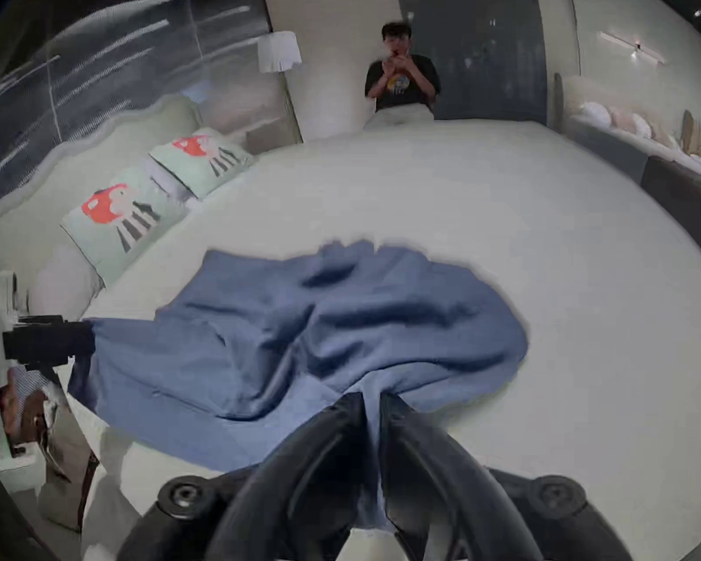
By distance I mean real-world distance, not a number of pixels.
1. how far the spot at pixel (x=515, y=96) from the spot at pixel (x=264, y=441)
approximately 10.3 ft
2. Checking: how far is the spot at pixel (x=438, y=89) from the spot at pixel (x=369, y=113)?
approximately 3.7 ft
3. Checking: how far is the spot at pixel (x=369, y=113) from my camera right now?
approximately 7.4 ft
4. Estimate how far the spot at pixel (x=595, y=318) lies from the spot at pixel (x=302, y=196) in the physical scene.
approximately 1.9 ft
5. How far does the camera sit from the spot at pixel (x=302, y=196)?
approximately 1.8 ft
